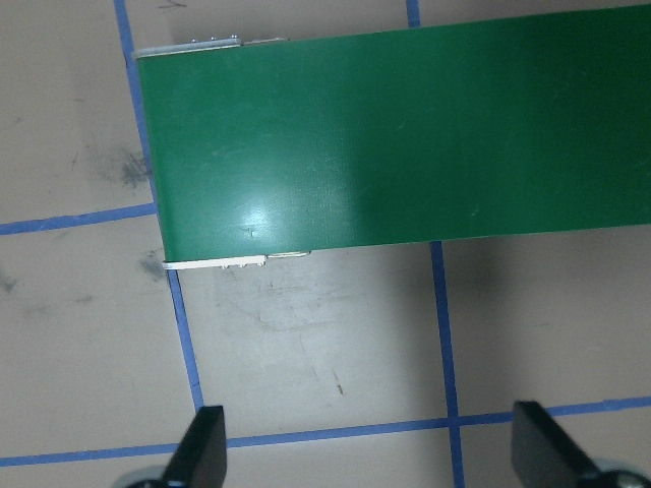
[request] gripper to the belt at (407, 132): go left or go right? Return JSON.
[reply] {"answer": "right"}
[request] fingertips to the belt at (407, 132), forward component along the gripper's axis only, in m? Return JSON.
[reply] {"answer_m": 0.19}
